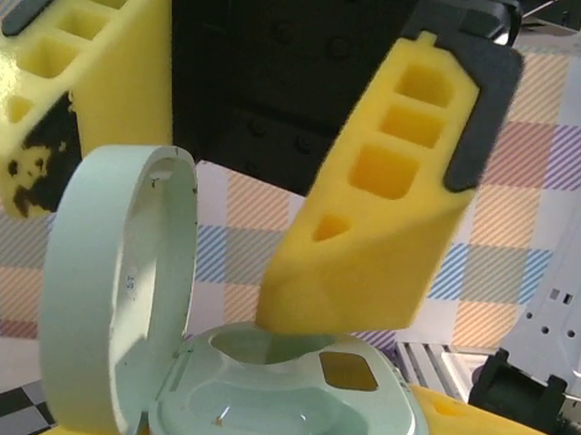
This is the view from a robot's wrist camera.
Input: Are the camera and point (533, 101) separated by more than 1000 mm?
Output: No.
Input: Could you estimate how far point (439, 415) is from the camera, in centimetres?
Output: Roughly 7.3 cm from the viewpoint.
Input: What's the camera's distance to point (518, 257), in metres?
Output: 0.706 m from the camera.
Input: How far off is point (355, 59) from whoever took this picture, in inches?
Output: Somewhere near 5.1 in.
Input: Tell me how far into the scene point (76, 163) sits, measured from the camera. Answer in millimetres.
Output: I'd estimate 103 mm.
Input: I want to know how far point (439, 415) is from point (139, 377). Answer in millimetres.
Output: It's about 45 mm.
